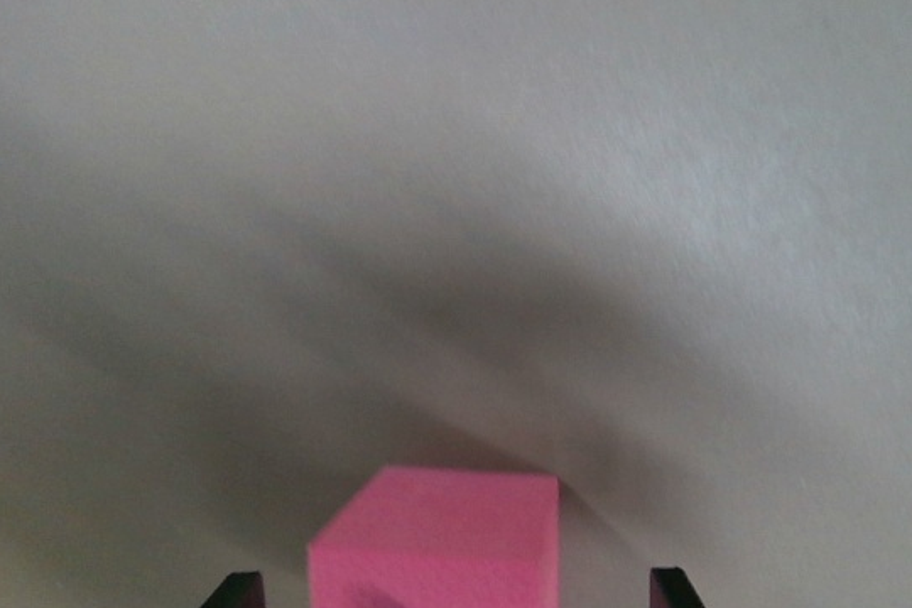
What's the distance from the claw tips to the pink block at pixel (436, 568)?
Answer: Approx. 0.7 cm
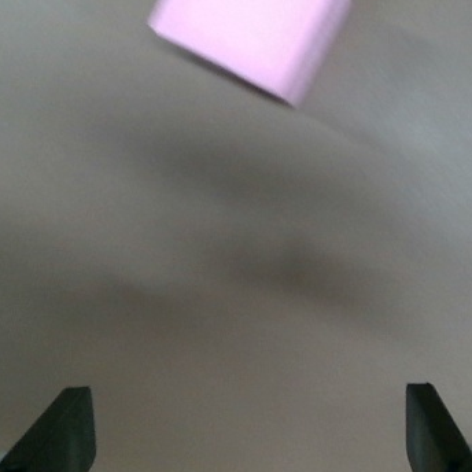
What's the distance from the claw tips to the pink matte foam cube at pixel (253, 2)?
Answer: Approx. 15.2 cm
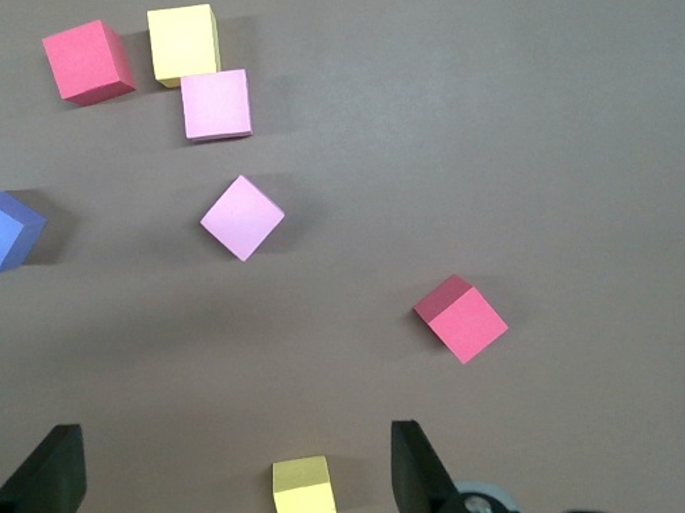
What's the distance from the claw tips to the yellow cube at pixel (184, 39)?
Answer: Approx. 42.2 cm
